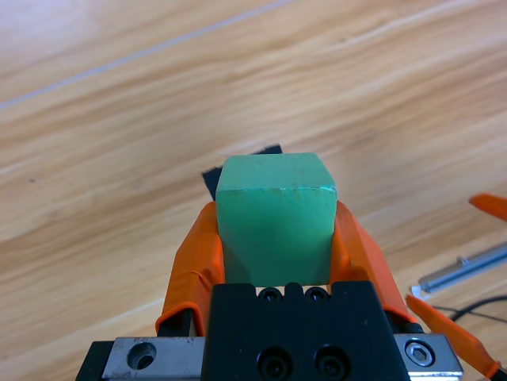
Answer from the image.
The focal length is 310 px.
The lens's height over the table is 38.7 cm.
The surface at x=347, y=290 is 31.4 cm above the table.
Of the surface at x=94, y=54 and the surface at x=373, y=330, the surface at x=94, y=54 is lower.
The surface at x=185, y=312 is 30.4 cm above the table.
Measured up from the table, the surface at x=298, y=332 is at 32.4 cm.
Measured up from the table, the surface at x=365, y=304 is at 31.9 cm.
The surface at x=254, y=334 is 32.3 cm above the table.
